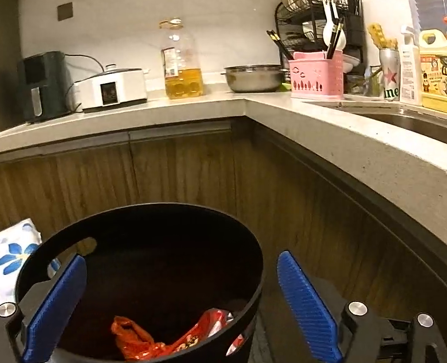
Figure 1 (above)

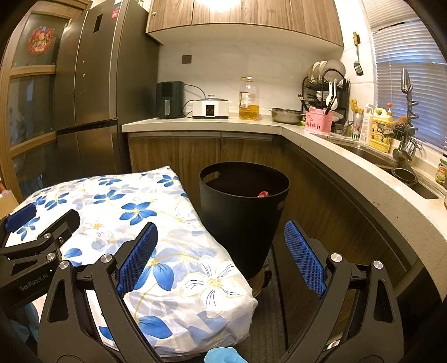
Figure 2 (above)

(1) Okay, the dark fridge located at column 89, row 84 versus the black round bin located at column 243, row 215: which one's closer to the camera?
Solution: The black round bin.
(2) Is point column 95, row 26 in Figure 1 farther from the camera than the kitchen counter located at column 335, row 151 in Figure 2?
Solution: Yes.
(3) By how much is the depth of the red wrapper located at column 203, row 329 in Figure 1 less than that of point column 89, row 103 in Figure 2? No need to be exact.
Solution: 44 cm.
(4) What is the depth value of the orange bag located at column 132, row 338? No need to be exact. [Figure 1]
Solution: 33 cm.
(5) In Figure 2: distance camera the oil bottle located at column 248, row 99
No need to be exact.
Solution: 115 cm.
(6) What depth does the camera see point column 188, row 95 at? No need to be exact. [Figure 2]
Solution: 135 cm.
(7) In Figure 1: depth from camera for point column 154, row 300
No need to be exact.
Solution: 35 cm.
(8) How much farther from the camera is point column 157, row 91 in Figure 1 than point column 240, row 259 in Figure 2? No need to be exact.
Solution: 78 cm.
